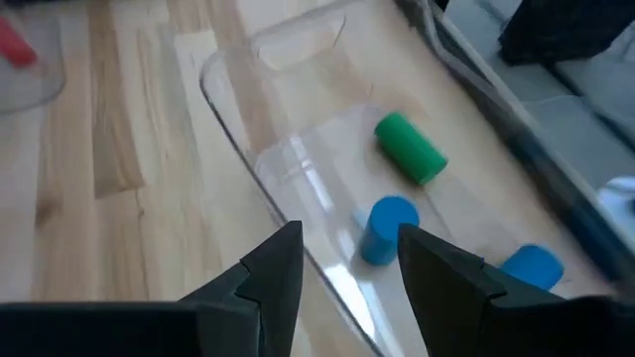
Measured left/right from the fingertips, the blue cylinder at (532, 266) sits 13.0 centimeters to the right.
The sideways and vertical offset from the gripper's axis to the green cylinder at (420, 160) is 6.5 centimeters to the right and 2.0 centimeters down.
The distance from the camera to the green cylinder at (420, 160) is 25.9 centimeters.
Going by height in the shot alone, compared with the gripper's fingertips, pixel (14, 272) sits lower.
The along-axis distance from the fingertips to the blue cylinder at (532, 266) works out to 8.6 centimeters.
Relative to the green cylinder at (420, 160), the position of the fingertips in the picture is lower.
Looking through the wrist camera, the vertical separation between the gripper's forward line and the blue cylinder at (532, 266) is 7.5 centimeters down.
